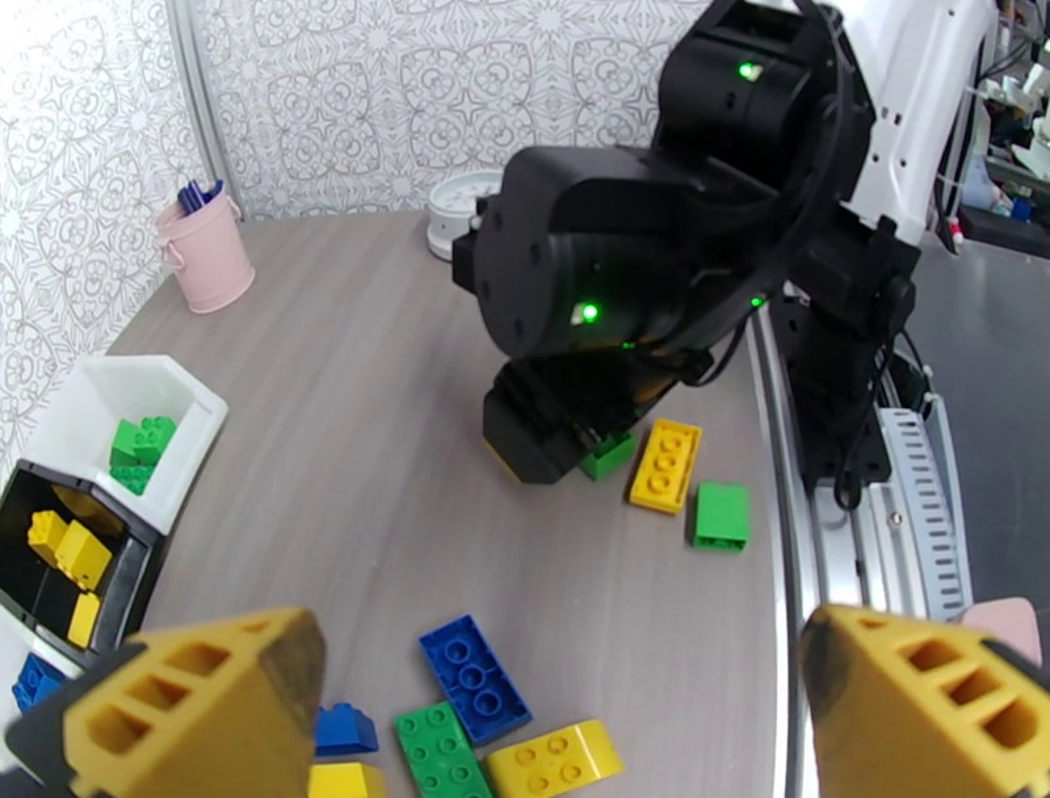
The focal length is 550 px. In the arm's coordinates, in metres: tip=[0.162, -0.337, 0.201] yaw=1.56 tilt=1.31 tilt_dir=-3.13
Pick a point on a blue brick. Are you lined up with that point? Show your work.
Blue brick: pixel (344, 733)
Going straight down, the gripper lands at: (579, 759)
Error right in the picture ≈ -0.113 m
Error up in the picture ≈ 0.004 m
Picture right, in the arm's axes = (cos(yaw), sin(yaw)) = (cos(1.56), sin(1.56)) = (0.011, 1.000)
Picture up, in the arm's axes = (-sin(yaw), cos(yaw)) = (-1.000, 0.011)
Move = error right * picture right + error up * picture up = -0.113 * (0.011, 1.000) + 0.004 * (-1.000, 0.011) = (-0.005, -0.113) m
New position = tip + move = (0.162, -0.337) + (-0.005, -0.113) = (0.157, -0.450) m
Length of the move = sqrt((-0.005)^2 + (-0.113)^2) = 0.113 m
Lined up (within 0.02 m)? 0.113 >= 0.02, so no
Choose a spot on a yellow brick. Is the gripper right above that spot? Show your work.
Yellow brick: pixel (555, 763)
Going straight down, the gripper lands at: (579, 759)
Error right in the picture ≈ -0.012 m
Error up in the picture ≈ -0.001 m
Picture right, in the arm's axes = (cos(yaw), sin(yaw)) = (cos(1.56), sin(1.56)) = (0.011, 1.000)
Picture up, in the arm's axes = (-sin(yaw), cos(yaw)) = (-1.000, 0.011)
Move = error right * picture right + error up * picture up = -0.012 * (0.011, 1.000) + (-0.001) * (-1.000, 0.011) = (0.001, -0.012) m
New position = tip + move = (0.162, -0.337) + (0.001, -0.012) = (0.163, -0.349) m
Length of the move = sqrt(0.001^2 + (-0.012)^2) = 0.012 m
Lined up (within 0.02 m)? 0.012 < 0.02, so yes
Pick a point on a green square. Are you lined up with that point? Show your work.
Green square: pixel (723, 505)
Going straight down, the gripper lands at: (579, 759)
Error right in the picture ≈ 0.089 m
Error up in the picture ≈ 0.144 m
Picture right, in the arm's axes = (cos(yaw), sin(yaw)) = (cos(1.56), sin(1.56)) = (0.011, 1.000)
Picture up, in the arm's axes = (-sin(yaw), cos(yaw)) = (-1.000, 0.011)
Move = error right * picture right + error up * picture up = 0.089 * (0.011, 1.000) + 0.144 * (-1.000, 0.011) = (-0.143, 0.091) m
New position = tip + move = (0.162, -0.337) + (-0.143, 0.091) = (0.019, -0.246) m
Length of the move = sqrt((-0.143)^2 + 0.091^2) = 0.169 m
Lined up (within 0.02 m)? 0.169 >= 0.02, so no
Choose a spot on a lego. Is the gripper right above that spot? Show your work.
Lego: pixel (486, 702)
Going straight down, the gripper lands at: (579, 759)
Error right in the picture ≈ -0.046 m
Error up in the picture ≈ 0.032 m
Picture right, in the arm's axes = (cos(yaw), sin(yaw)) = (cos(1.56), sin(1.56)) = (0.011, 1.000)
Picture up, in the arm's axes = (-sin(yaw), cos(yaw)) = (-1.000, 0.011)
Move = error right * picture right + error up * picture up = -0.046 * (0.011, 1.000) + 0.032 * (-1.000, 0.011) = (-0.033, -0.046) m
New position = tip + move = (0.162, -0.337) + (-0.033, -0.046) = (0.129, -0.383) m
Length of the move = sqrt((-0.033)^2 + (-0.046)^2) = 0.057 m
Lined up (within 0.02 m)? 0.057 >= 0.02, so no
